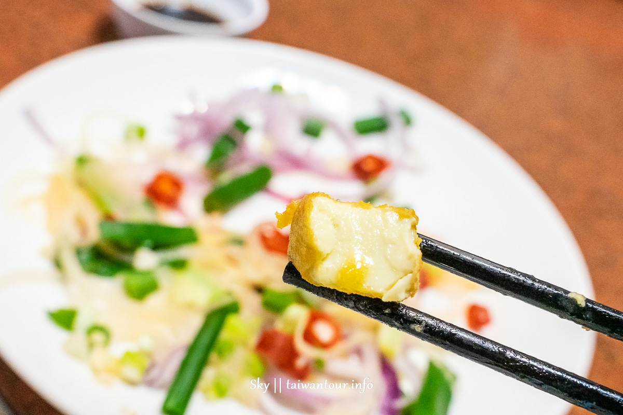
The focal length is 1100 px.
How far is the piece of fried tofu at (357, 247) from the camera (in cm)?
30.1
